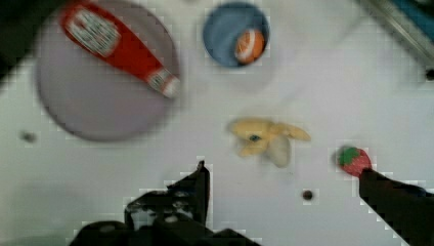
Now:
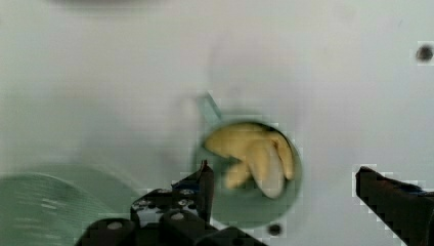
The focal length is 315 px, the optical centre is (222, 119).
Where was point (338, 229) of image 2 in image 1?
[348, 88]
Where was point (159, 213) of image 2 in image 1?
on the gripper
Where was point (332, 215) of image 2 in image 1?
[346, 79]
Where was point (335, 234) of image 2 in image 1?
[346, 91]
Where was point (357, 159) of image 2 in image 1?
[369, 45]
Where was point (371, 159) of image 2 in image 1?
[377, 46]
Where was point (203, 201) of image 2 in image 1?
on the gripper
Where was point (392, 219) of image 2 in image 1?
on the gripper
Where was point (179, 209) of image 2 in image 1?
on the gripper
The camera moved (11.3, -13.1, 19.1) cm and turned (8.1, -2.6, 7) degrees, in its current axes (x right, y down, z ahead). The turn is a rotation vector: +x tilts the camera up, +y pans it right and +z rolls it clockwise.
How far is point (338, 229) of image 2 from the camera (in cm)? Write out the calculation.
In image 1: (348, 88)
Lens distortion: small
With the camera's turn undone = (348, 88) rotated by (-8.1, 2.6, -7) degrees = (362, 116)
Shift in y = 116 - 229 = -113 px
Pixels from centre = 116 - 119 = -3 px
Depth = (focal length * move down - pixels from centre * move ahead) / shift = (315 * (-13.1) - (-3) * 19.1) / (-113) = (-4126.5 - (-57.3)) / (-113) = -4069.2 / (-113) = 36.0 cm
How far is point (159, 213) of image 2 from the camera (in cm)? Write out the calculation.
In image 1: it moves with the camera, so can't triangulate
Estimated depth ~ 11.0 cm
